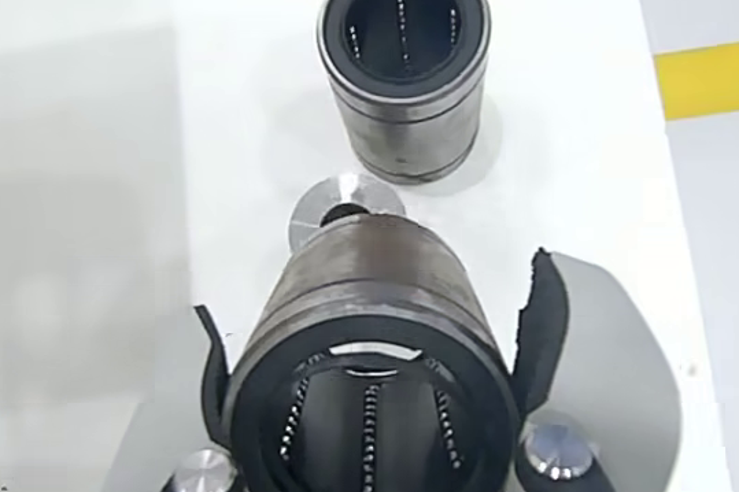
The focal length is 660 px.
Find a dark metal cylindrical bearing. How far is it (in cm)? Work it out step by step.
Pixel: (402, 37)
Edges: (320, 57), (483, 74)
Size in pixels = √((483 − 320)² + (74 − 57)²) = 164 px
Real size ≈ 4.8 cm
Distance = focal length × real size ÷ size in pixels = 660 × 4.8 ÷ 164 = 19.3 cm
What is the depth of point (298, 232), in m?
0.204
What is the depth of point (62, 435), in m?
0.255
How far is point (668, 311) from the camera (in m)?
0.236
